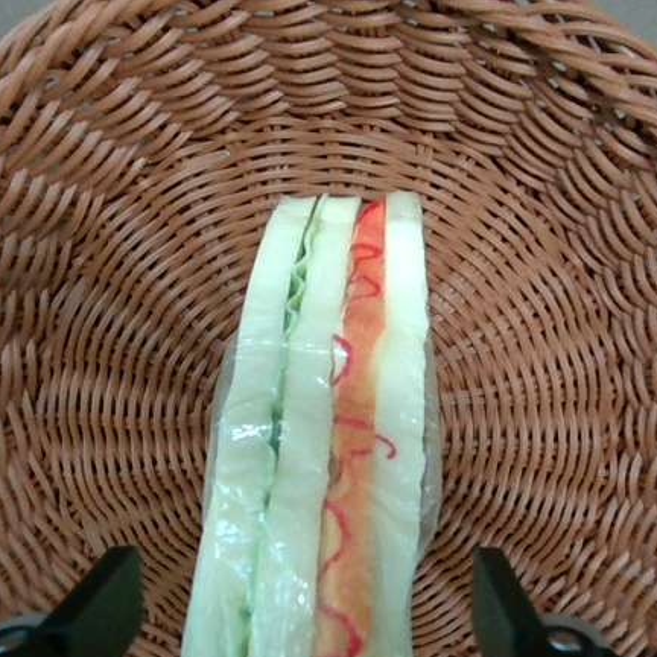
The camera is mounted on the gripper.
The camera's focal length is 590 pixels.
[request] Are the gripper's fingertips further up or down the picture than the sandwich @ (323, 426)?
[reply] down
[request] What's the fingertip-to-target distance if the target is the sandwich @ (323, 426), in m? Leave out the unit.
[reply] 0.048
